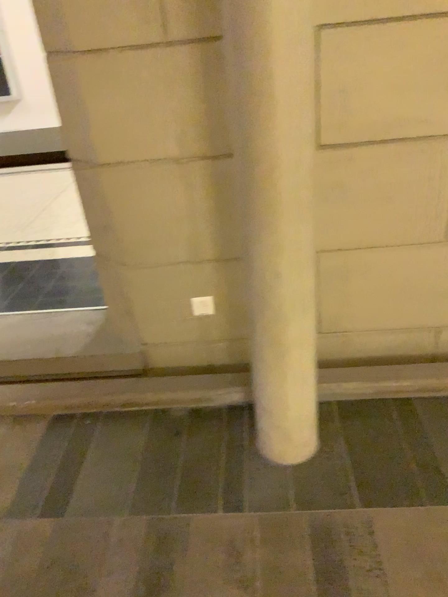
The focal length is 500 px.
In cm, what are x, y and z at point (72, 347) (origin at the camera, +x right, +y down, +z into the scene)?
(-70, 26, 232)

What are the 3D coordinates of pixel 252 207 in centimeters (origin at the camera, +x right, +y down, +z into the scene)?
(8, -23, 134)

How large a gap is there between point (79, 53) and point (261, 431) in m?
1.45

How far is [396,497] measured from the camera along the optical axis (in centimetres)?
156

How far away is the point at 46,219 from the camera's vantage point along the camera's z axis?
4.21 metres

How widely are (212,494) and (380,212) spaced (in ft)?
3.86

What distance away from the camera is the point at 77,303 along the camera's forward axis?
2.98m

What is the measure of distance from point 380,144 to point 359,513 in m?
1.23

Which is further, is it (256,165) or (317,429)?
(317,429)

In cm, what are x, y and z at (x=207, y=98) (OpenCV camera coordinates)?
(-5, -67, 171)

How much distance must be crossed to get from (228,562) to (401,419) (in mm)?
822

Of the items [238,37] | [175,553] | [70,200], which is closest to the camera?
[238,37]

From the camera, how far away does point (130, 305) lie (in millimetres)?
2148

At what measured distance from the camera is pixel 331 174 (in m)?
1.82

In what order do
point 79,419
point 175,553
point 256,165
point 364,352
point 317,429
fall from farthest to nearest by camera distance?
point 364,352 → point 79,419 → point 317,429 → point 175,553 → point 256,165

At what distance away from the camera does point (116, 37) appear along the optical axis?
1.62 meters

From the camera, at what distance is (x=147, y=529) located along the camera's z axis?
155 centimetres

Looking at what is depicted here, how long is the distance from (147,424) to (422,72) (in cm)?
160

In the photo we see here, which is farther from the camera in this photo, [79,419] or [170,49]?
[79,419]

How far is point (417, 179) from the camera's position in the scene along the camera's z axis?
1.80 m

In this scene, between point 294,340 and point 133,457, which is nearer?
point 294,340

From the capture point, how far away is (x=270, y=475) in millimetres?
1677

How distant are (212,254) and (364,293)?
647mm
